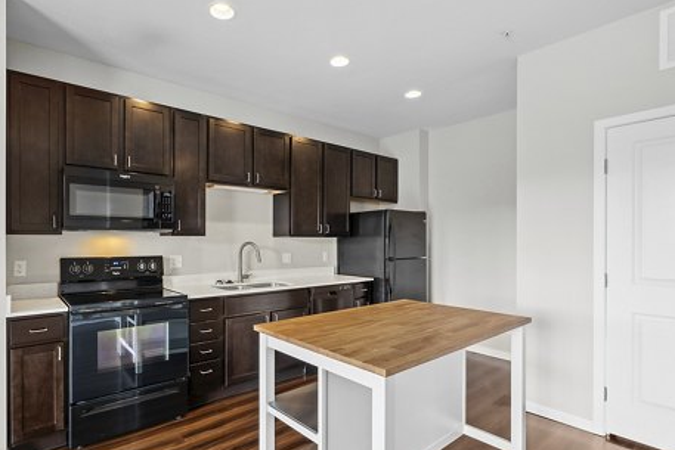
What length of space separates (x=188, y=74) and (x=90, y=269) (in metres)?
1.83

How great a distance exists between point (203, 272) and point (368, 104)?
2420 mm

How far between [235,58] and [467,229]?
324 cm

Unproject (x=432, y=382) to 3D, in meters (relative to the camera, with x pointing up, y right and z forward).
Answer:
(-0.94, 0.55, 2.29)

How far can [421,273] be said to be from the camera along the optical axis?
4816 mm

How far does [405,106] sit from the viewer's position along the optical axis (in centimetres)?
423

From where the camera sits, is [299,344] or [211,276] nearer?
[299,344]

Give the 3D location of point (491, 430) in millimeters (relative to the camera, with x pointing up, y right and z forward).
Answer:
(-1440, 1056, 2729)

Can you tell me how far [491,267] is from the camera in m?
4.54

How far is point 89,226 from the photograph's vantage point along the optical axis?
2.58 meters

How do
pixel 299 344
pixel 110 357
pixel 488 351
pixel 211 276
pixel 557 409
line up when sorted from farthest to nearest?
pixel 488 351
pixel 211 276
pixel 557 409
pixel 110 357
pixel 299 344

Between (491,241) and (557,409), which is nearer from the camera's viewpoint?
(557,409)

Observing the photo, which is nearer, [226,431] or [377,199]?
[226,431]

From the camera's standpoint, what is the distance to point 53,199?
2488 mm

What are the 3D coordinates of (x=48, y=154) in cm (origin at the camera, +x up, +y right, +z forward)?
(49, -202, 248)

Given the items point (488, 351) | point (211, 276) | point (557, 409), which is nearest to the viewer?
point (557, 409)

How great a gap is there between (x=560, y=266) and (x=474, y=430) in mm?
1342

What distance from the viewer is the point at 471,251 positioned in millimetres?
4714

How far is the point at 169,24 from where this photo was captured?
2501 mm

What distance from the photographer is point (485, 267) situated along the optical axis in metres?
4.59

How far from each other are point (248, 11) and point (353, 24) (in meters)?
0.69

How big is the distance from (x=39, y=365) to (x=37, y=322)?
265 mm

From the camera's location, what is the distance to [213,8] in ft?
7.70
